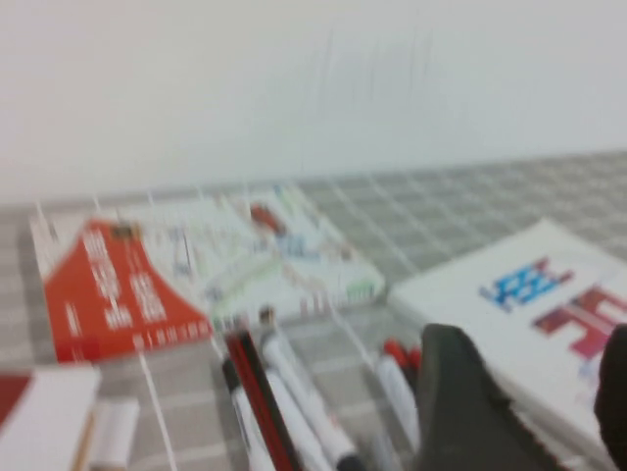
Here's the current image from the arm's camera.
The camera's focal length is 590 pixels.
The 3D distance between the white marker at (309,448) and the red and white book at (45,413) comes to 6 inches.
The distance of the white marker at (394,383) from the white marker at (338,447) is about 3 inches.
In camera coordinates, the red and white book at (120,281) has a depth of 17 inches.
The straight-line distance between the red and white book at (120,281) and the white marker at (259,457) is 7 inches.
